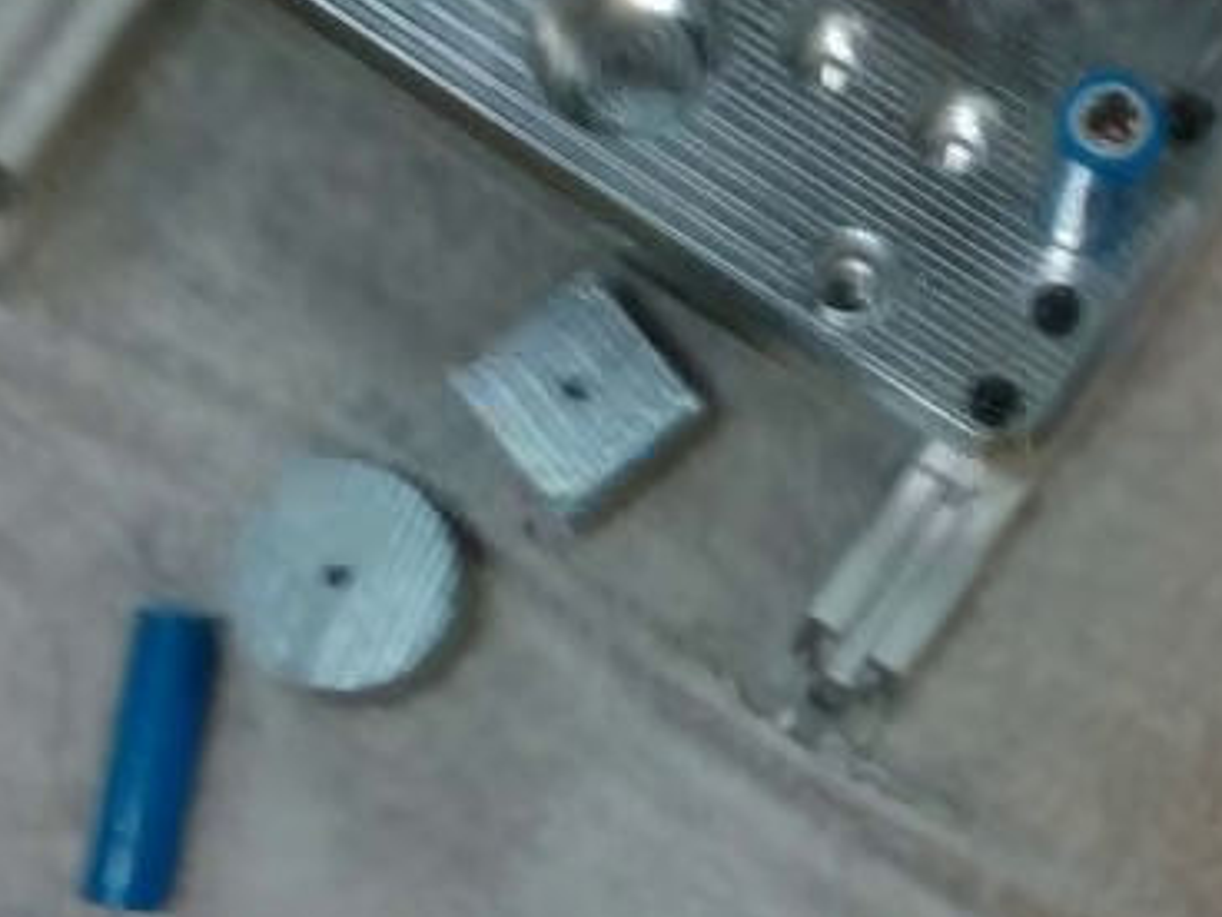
Query: From this photo, how wide is the blue cylinder @ x=164, y=706 in millimeters?
Result: 19
Query: Checking: how far is the round grey disc from my camera right now in millimeters?
Result: 427
Query: Can you tell how far the blue cylinder @ x=164, y=706 is from the camera in millimeters?
Result: 439
Query: I need the width of the round grey disc. (Unit: millimeters)
Result: 49
Query: Before I go further, how long is the blue cylinder @ x=164, y=706 in millimeters?
Result: 65
